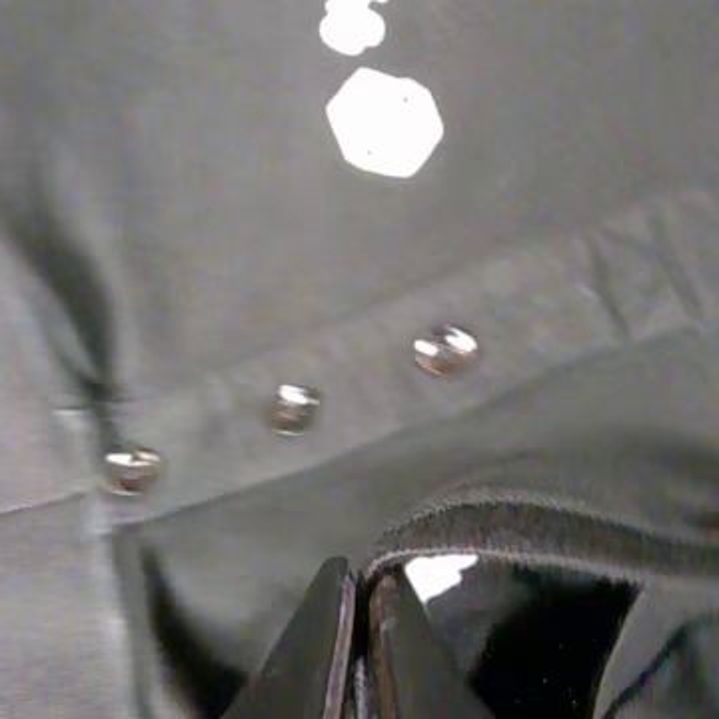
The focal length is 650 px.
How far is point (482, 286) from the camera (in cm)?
13.9
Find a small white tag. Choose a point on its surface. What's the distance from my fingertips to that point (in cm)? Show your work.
Where the fingertips would meet: pixel (362, 589), depth ≈ 9.5 cm
Small white tag: pixel (382, 110), depth ≈ 15.0 cm
Ahead = object depth − fingertip depth = 15.0 − 9.5 = 5.5 cm
Right of the fingertips ≈ 0.4 cm
Down from the fingertips ≈ -9.1 cm
Distance = √(ahead² + right² + down²) = √(5.5² + 0.4² + (-9.1)²) = 10.6 cm
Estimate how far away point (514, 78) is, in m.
0.145
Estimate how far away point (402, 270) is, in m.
0.147
